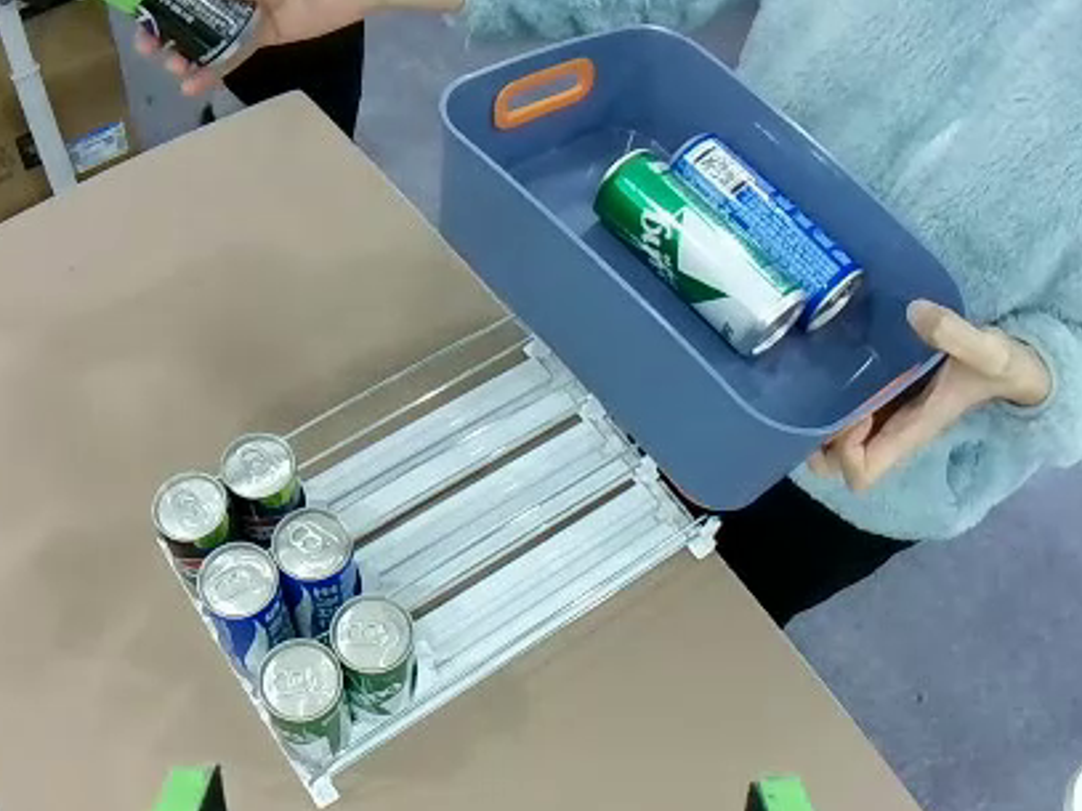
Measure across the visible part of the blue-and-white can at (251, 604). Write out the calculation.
Actual span ≈ 4.6 cm
Opposite edges: (214, 622), (279, 592)
Span in pixels = √((279 − 214)² + (622 − 592)²) = 72 px
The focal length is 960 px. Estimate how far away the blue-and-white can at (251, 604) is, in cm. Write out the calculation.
Distance from the camera = focal length × actual span / span in pixels = 960 × 4.6 / 72 = 61.3 cm
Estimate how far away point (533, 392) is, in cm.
82.6
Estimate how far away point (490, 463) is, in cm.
79.5
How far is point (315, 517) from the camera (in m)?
0.61
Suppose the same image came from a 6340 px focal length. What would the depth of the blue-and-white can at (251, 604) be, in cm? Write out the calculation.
Distance from the camera = focal length × actual span / span in pixels = 6340 × 4.6 / 72 = 405.1 cm
